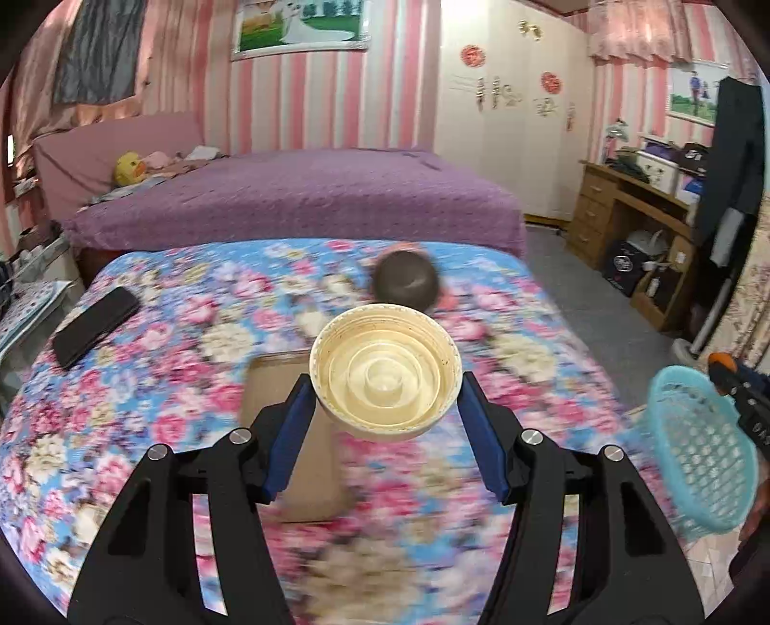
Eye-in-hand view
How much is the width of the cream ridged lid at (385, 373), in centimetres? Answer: Best guess: 5.6 cm.
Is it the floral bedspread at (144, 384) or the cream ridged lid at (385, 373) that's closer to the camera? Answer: The cream ridged lid sits closer.
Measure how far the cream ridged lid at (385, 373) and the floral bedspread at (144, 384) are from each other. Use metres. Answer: It's about 0.254 m.
